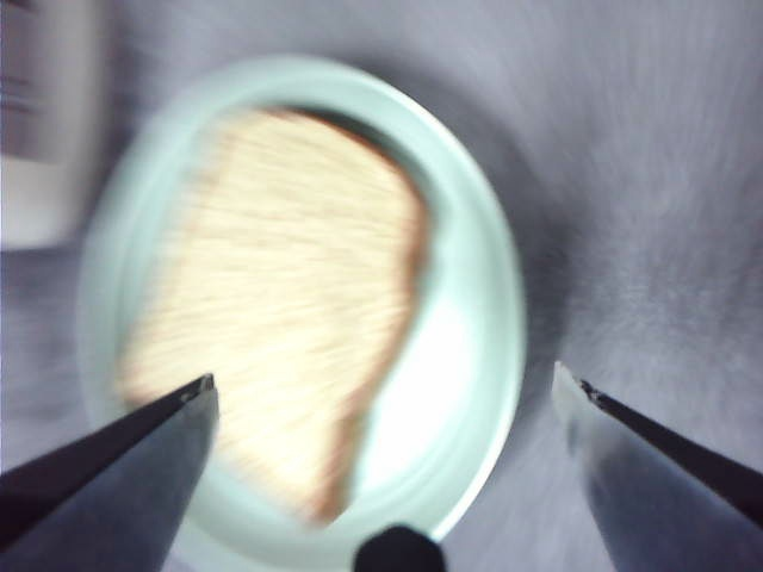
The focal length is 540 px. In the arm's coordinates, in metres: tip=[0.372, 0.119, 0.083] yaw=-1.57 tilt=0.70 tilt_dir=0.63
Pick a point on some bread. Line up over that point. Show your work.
Bread: pixel (284, 297)
Spot straight below the gripper: (470, 385)
Offset right in the picture ≈ -0.072 m
Offset up in the picture ≈ 0.034 m
Picture right, in the arm's axes = (cos(yaw), sin(yaw)) = (cos(-1.57), sin(-1.57)) = (0.001, -1.000)
Picture up, in the arm's axes = (-sin(yaw), cos(yaw)) = (1.000, 0.001)
Move = offset right * picture right + offset up * picture up = -0.072 * (0.001, -1.000) + 0.034 * (1.000, 0.001) = (0.034, 0.072) m
New position = tip + move = (0.372, 0.119) + (0.034, 0.072) = (0.406, 0.191) m
Distance to move = sqrt(0.034^2 + 0.072^2) = 0.080 m
Lined up to begin with (within 0.02 m)? 0.080 >= 0.02, so no
